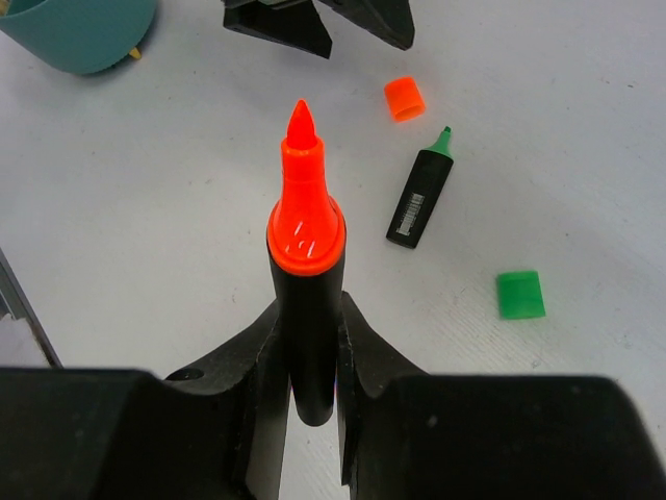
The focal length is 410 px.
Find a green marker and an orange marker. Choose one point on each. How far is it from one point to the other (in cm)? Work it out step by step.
Green marker: pixel (433, 164), depth ~ 30.2 cm
Orange marker: pixel (306, 234), depth ~ 7.8 cm
Gap in the image plane ~ 10.2 cm
Depth gap = 30.2 - 7.8 = 22.4 cm
Total distance = sqrt(gap in the image plane**2 + depth gap**2) = sqrt(10.2**2 + 22.4**2) = 24.6 cm
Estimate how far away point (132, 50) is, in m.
0.418
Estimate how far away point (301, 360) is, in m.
0.109
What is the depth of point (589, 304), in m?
0.267
